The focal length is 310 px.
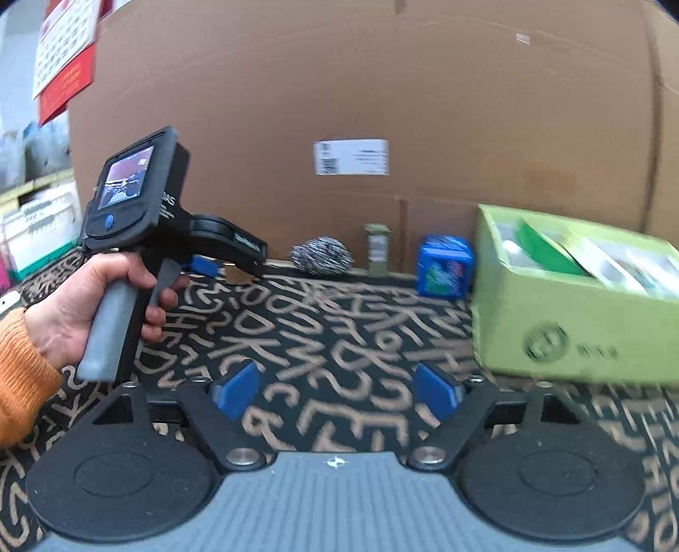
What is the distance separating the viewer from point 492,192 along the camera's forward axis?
0.301 m

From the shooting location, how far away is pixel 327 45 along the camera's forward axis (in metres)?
0.269

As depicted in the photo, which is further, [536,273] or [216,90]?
[216,90]

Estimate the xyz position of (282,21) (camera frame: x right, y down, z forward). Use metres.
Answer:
(-0.060, -0.306, 0.263)

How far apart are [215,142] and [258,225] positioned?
0.422 ft

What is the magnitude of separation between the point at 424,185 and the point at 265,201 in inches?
7.63

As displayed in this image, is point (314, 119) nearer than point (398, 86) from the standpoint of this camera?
No

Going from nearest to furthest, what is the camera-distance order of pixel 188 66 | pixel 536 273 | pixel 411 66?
pixel 536 273
pixel 411 66
pixel 188 66

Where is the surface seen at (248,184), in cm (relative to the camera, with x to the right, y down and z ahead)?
(-11.1, -13.2, 37.8)

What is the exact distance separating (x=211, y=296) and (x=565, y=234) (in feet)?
1.286

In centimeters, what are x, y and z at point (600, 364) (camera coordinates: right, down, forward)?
(20.1, 5.8, 17.2)

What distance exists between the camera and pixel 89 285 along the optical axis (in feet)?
0.532

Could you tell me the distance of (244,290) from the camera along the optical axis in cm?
34.1

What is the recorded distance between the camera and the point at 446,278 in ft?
1.000

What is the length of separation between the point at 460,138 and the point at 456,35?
11.7 centimetres

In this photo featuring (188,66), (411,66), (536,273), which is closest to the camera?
(536,273)

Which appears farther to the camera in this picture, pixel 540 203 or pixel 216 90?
pixel 216 90

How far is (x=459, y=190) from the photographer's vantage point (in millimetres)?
312

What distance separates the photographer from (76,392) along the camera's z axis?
186 mm

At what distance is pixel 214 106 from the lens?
337 millimetres

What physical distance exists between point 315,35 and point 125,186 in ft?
0.837

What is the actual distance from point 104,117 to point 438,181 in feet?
1.835

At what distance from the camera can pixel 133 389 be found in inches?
3.03
